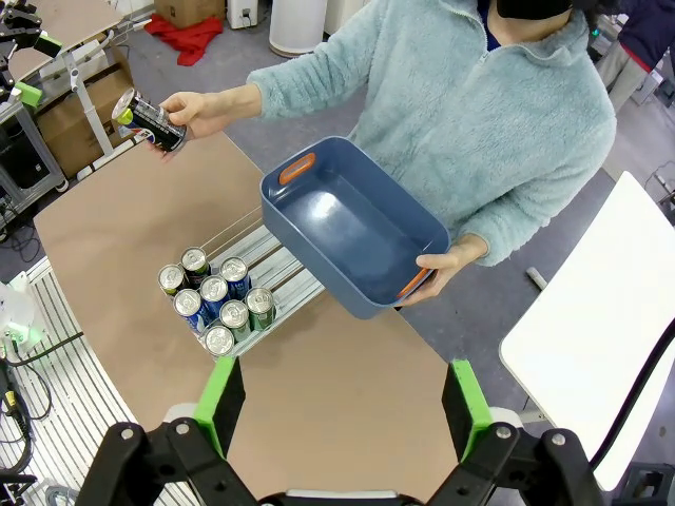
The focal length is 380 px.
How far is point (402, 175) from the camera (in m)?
0.743
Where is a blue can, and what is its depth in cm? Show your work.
Position in the image: (214, 287)
Edge pixels: (203, 302), (227, 290)
Size in the image = sqrt((227 - 203)**2 + (302 - 290)**2) = 27 px
Physical size ~ 4.9 cm
Distance = focal length * physical size / size in the image = 380 * 4.9 / 27 = 69.0 cm
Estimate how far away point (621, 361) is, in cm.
89.3
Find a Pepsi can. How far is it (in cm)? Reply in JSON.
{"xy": [188, 305], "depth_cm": 64.4}
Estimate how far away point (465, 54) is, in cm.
51.5
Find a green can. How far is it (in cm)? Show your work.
Position in the image: (258, 299)
Edge pixels: (248, 311), (274, 305)
Size in the image = sqrt((274 - 248)**2 + (311 - 305)**2) = 27 px
Physical size ~ 4.8 cm
Distance = focal length * physical size / size in the image = 380 * 4.8 / 27 = 67.6 cm
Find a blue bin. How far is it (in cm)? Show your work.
Position in the image: (341, 215)
Edge pixels: (288, 160), (415, 287)
Size in the image = sqrt((415 - 288)**2 + (287 - 160)**2) = 180 px
Physical size ~ 29.2 cm
Distance = focal length * physical size / size in the image = 380 * 29.2 / 180 = 61.6 cm
